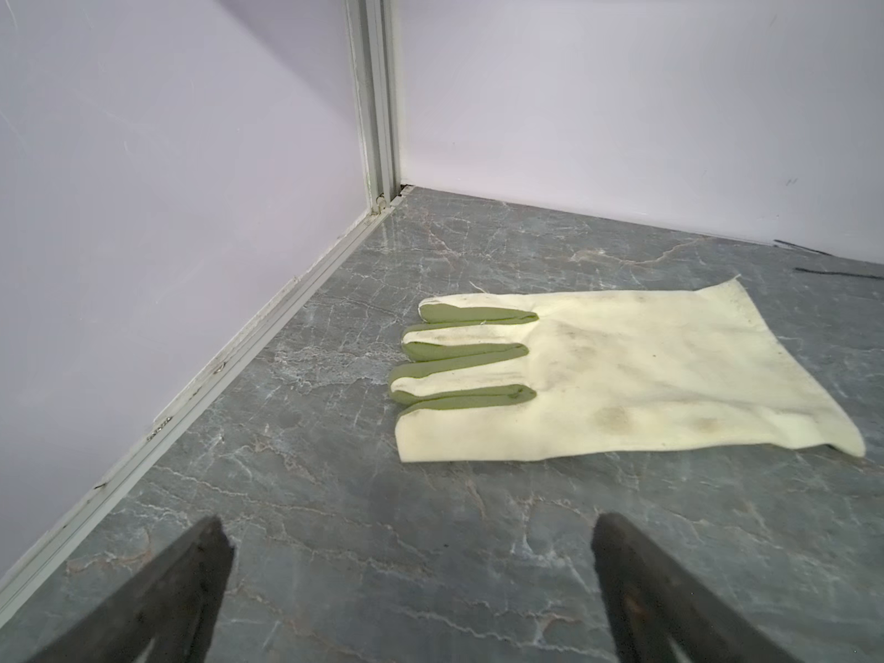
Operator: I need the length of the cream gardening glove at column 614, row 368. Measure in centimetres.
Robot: About 26.5 cm.
